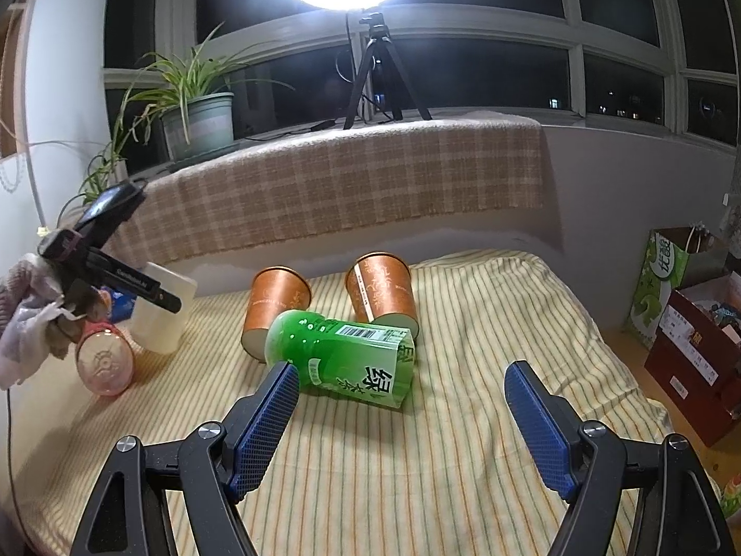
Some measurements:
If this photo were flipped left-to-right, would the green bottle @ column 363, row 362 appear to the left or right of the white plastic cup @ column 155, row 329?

Left

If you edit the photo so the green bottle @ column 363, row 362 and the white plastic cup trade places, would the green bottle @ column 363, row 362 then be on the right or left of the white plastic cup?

Left

